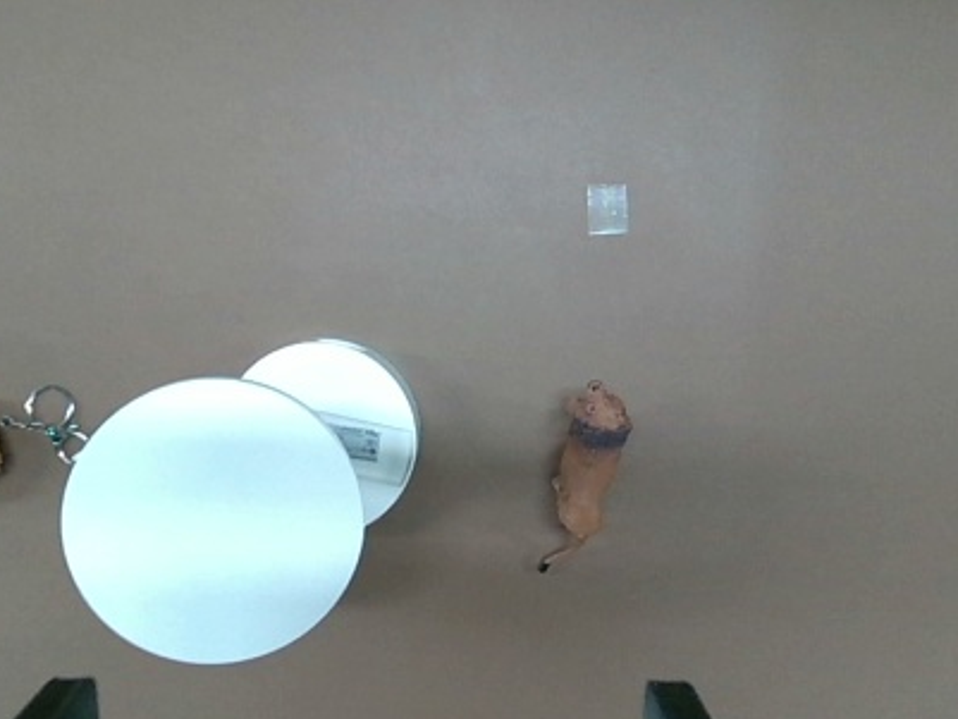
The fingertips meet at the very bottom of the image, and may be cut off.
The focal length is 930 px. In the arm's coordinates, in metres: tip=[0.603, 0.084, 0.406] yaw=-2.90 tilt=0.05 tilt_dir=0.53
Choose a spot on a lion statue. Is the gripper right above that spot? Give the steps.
Lion statue: pixel (588, 466)
Where the gripper would land: (446, 384)
Gap right in the image ≈ 0.081 m
Gap up in the image ≈ -0.042 m
Image right, in the arm's axes = (cos(yaw), sin(yaw)) = (cos(-2.90), sin(-2.90)) = (-0.971, -0.239)
Image up, in the arm's axes = (-sin(yaw), cos(yaw)) = (0.239, -0.971)
Move = gap right * image right + gap up * image up = 0.081 * (-0.971, -0.239) + (-0.042) * (0.239, -0.971) = (-0.089, 0.021) m
Target = tip + move = (0.603, 0.084) + (-0.089, 0.021) = (0.514, 0.105) m
Distance to move = sqrt((-0.089)^2 + 0.021^2) = 0.091 m
Lined up (within 0.02 m)? 0.091 >= 0.02, so no
